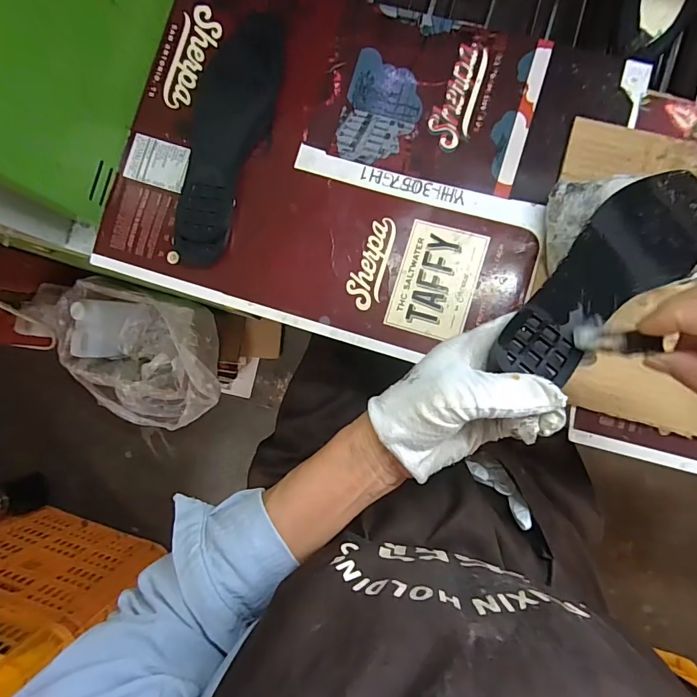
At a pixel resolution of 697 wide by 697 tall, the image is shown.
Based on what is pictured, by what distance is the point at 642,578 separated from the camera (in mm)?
1148

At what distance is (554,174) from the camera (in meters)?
0.401

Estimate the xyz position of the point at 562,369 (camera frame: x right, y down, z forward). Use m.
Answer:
(0.135, 0.013, 0.273)

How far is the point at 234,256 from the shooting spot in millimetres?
422

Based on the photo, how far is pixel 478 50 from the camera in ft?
1.375

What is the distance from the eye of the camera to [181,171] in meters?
0.432

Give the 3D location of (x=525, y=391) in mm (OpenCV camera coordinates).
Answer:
(101, 24, 246)

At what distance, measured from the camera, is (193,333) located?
97.5cm

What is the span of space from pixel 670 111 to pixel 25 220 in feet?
2.024

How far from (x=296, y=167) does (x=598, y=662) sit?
0.422m

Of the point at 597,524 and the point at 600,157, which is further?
the point at 597,524

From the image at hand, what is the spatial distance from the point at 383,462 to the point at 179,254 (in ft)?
0.942

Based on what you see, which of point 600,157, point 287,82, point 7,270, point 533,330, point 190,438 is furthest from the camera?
point 190,438

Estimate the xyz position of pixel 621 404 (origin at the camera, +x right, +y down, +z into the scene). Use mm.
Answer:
(239, 49, 378)

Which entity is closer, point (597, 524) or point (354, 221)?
point (354, 221)

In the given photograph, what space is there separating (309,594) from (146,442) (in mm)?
1162

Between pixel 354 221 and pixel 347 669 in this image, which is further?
pixel 354 221

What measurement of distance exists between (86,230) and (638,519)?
4.814ft

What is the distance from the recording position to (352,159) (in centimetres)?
42.5

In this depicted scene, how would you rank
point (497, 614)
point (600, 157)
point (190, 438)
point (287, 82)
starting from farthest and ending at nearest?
point (190, 438)
point (287, 82)
point (600, 157)
point (497, 614)

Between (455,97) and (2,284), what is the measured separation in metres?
1.101

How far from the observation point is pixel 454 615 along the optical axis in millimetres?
209

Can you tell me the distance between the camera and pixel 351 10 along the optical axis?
1.415 ft
